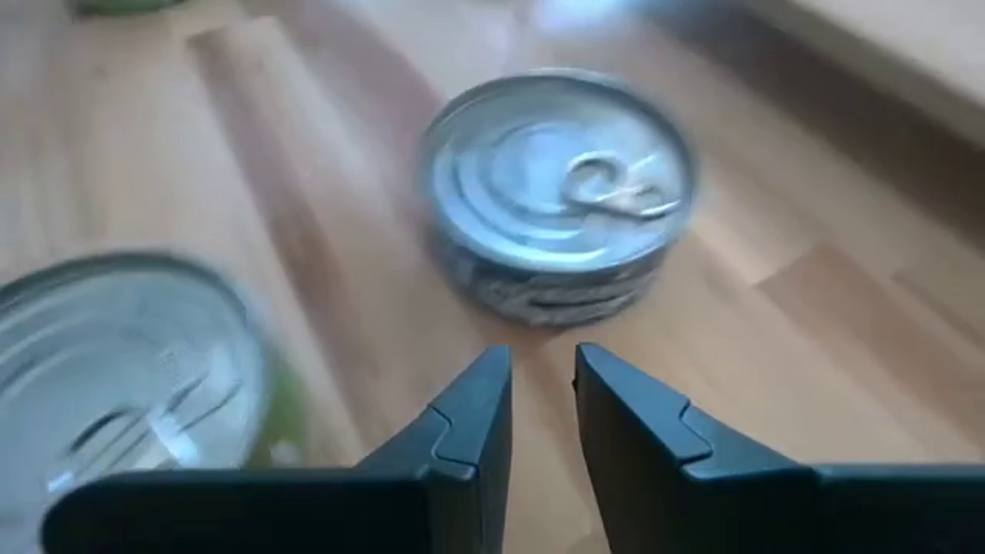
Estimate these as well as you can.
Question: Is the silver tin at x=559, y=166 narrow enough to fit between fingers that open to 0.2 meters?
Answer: yes

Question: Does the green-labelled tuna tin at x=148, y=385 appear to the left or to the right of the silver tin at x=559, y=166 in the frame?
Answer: left

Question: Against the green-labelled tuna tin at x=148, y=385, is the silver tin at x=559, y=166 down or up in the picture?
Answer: up

